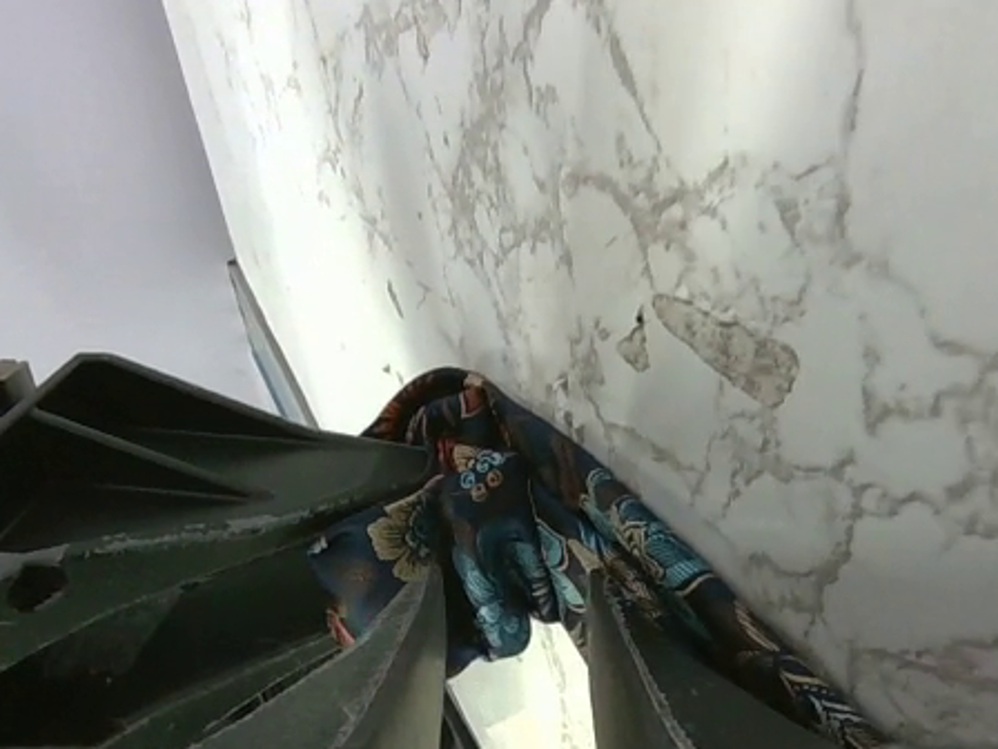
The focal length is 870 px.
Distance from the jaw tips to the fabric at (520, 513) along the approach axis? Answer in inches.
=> Still 0.9in.
